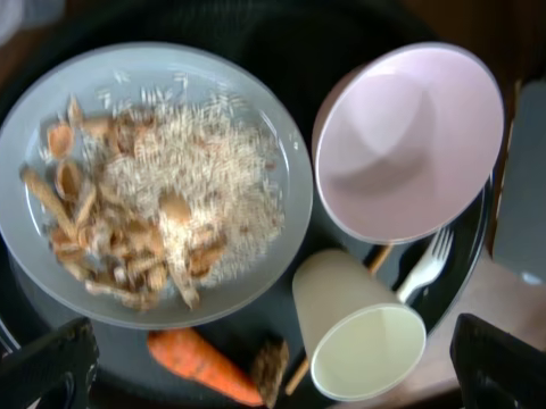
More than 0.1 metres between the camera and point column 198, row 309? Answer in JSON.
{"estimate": true}
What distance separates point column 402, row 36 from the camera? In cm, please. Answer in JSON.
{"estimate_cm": 22.6}
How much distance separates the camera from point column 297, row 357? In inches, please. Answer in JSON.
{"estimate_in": 12.9}
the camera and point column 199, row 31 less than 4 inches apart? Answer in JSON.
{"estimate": false}
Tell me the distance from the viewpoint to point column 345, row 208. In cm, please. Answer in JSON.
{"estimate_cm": 24.3}
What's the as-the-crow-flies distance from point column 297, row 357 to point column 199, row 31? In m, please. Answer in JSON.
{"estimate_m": 0.271}
